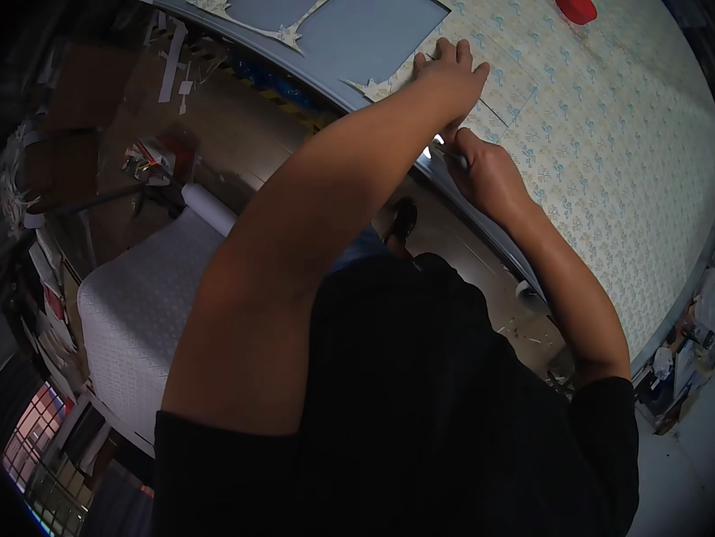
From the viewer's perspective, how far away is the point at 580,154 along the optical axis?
335 millimetres

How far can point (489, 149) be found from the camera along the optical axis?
0.842 ft

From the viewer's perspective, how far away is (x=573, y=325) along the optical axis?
252mm

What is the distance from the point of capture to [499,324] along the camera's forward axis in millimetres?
1459

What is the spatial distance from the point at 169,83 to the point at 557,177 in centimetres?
183.2

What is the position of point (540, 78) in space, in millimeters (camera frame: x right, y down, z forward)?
(296, -316, 295)

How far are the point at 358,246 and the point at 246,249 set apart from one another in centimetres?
48.6

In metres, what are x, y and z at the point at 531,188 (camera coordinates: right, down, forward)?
(0.283, -0.130, 0.370)

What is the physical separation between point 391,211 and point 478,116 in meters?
0.929

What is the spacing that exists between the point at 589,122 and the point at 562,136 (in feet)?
0.273

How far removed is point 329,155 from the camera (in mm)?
168

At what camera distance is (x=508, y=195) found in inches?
10.47

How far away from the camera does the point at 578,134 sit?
32.1 centimetres

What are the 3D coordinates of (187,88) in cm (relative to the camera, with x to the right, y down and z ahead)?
(-94.0, -96.1, 103.3)

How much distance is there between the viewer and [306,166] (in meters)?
0.164

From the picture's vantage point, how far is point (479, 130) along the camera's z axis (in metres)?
0.347

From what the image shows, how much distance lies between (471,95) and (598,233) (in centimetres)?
38.5
